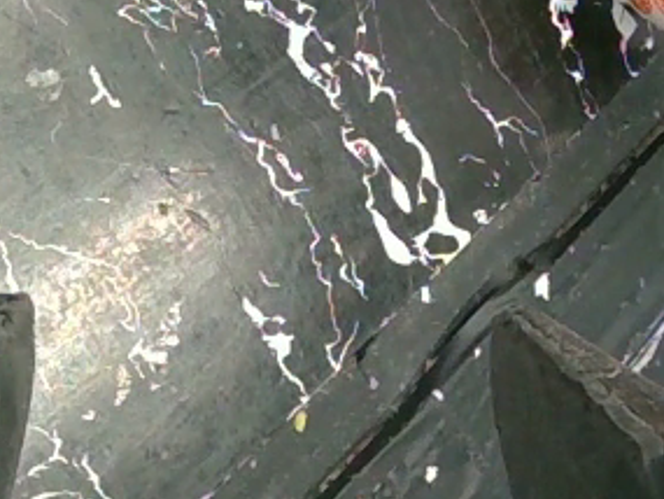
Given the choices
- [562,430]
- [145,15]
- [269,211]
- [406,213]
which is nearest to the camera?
[562,430]

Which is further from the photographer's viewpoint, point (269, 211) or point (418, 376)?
point (418, 376)

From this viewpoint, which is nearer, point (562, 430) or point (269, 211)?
point (562, 430)

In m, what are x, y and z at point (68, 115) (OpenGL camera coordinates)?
(-0.085, 0.043, -0.318)

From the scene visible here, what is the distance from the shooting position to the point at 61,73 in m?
0.32

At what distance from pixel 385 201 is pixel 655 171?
169 millimetres

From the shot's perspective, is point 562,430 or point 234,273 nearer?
point 562,430

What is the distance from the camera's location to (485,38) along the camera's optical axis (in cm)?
42.8

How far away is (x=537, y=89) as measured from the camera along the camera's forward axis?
0.44 m

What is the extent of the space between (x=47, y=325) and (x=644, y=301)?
0.29 m

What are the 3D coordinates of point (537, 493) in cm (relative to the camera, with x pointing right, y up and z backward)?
(2.5, -2.9, -12.6)

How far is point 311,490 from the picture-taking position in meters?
0.37

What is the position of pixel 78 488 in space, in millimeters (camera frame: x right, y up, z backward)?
(-80, -74, -315)

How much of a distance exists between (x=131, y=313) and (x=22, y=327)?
0.614ft

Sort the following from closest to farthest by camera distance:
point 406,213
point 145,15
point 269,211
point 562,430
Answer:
point 562,430
point 145,15
point 269,211
point 406,213

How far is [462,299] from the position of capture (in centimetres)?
41.4

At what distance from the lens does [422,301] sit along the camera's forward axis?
401mm

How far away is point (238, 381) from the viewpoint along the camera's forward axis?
350 mm

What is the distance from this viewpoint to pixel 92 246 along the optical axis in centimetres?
32.1

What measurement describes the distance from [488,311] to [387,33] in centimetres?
12.1

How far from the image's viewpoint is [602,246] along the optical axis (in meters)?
0.47

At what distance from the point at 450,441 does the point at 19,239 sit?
0.19 metres

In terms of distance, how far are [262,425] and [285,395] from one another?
0.01m
